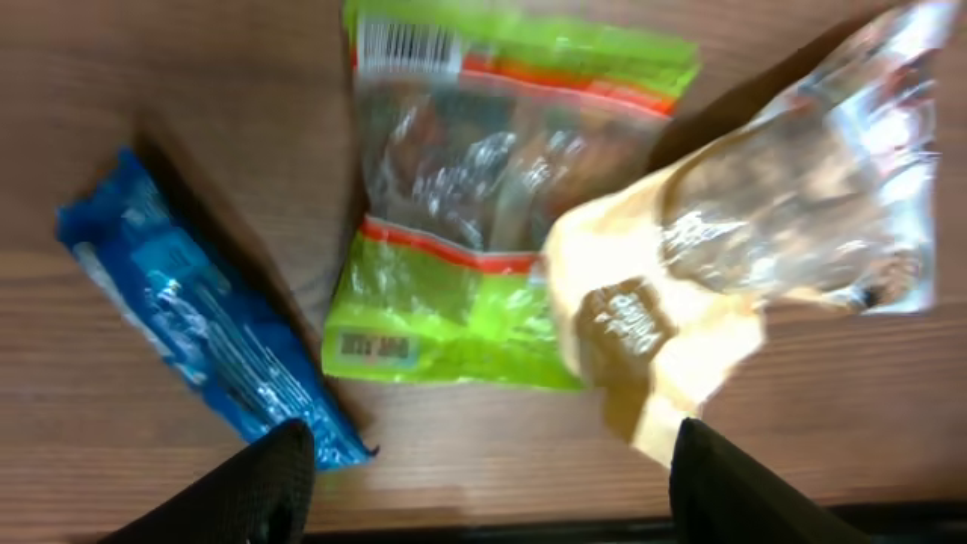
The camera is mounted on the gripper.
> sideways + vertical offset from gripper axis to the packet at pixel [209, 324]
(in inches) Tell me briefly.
Move 4.5 inches to the left and 1.4 inches down.
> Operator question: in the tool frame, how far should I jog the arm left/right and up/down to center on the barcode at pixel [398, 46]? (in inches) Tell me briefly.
Move 1.2 inches to the left and 2.7 inches up.
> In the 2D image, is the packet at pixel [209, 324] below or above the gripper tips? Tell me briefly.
In the 2D image, the packet at pixel [209, 324] is above the gripper tips.
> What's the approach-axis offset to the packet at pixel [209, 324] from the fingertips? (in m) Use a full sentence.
Along the tool axis, the packet at pixel [209, 324] sits beyond the tool tip by 0.103 metres.
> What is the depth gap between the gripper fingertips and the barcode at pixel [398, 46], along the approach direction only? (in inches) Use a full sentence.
Along the gripper's pointing direction, the barcode at pixel [398, 46] lies ahead of the fingertips by 4.8 inches.
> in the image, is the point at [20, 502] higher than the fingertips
No.
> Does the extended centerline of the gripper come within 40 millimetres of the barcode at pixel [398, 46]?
no
